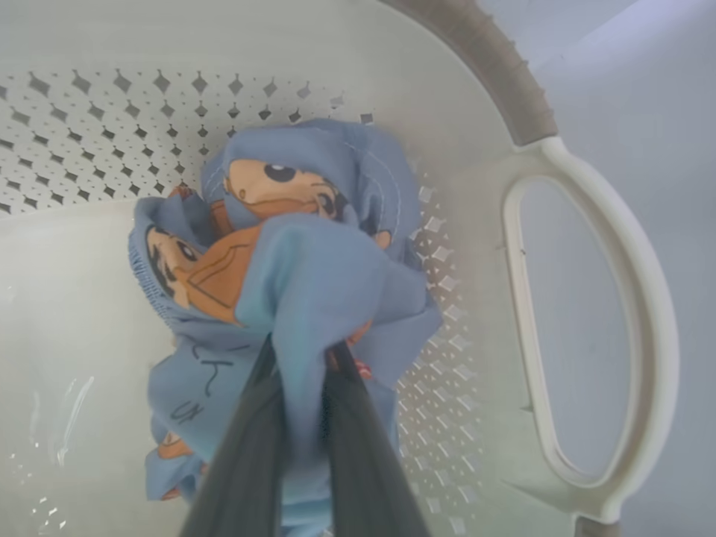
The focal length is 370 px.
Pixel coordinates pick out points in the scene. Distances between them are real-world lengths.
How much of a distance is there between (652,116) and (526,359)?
359mm

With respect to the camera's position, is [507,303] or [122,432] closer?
[507,303]

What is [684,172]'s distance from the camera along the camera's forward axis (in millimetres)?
372

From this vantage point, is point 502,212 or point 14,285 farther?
point 14,285

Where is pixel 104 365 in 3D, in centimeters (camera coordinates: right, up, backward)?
(-14.4, -5.5, -18.9)

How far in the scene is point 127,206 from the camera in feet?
0.662

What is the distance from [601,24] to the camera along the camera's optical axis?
34.7cm

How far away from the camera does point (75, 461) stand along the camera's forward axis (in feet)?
0.583

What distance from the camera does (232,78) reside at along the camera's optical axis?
0.153 metres

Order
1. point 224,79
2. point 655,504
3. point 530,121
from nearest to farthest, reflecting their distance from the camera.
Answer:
point 530,121 → point 224,79 → point 655,504

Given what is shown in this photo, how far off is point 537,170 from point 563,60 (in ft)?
0.931

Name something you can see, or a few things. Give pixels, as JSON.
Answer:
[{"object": "blue clothes", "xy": [315, 277]}]

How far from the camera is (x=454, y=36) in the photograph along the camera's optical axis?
0.116 metres

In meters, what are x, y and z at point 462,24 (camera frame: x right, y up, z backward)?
(0.030, 0.071, -0.112)

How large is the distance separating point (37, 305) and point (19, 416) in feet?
0.203

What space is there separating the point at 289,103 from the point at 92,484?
226 millimetres

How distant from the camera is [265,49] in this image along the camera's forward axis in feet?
0.466

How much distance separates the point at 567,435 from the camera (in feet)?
0.987
